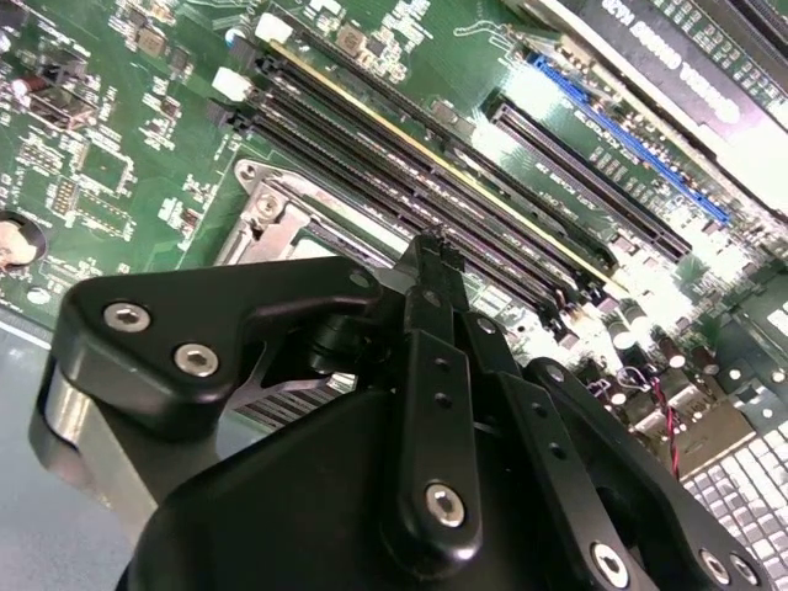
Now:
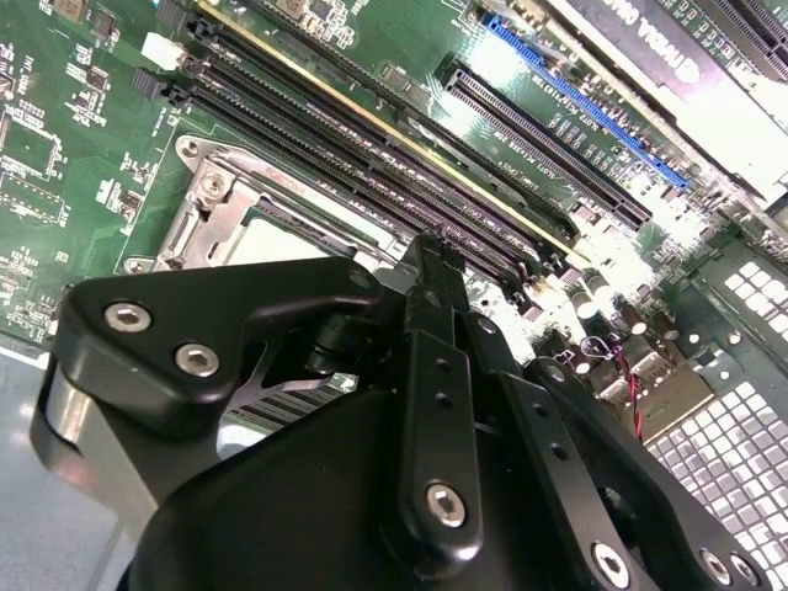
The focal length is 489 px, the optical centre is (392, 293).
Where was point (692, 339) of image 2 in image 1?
[733, 374]
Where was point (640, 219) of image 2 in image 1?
[680, 252]
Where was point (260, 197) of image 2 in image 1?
[310, 219]
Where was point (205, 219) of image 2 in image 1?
[257, 238]
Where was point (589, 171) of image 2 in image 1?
[629, 203]
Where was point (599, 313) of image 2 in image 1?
[636, 344]
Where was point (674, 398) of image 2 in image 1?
[713, 434]
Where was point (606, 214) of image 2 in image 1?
[645, 246]
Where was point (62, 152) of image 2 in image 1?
[133, 172]
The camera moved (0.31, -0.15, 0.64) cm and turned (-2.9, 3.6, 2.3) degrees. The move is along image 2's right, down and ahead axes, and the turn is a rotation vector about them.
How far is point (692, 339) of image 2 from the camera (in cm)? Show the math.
Same point in image 1: (733, 374)
Lens distortion: small
Without the rotation = (733, 374) rotated by (2.9, -3.6, -2.3) degrees = (690, 334)
Disparity in y = 334 − 339 = -5 px, too small to triangulate
Depth ≈ 20.6 cm
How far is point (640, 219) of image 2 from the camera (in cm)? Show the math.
Same point in image 1: (680, 252)
Lens distortion: small
Without the rotation = (680, 252) rotated by (2.9, -3.6, -2.3) degrees = (639, 218)
Disparity in x = 639 − 640 = -1 px, too small to triangulate
Depth ≈ 17.4 cm
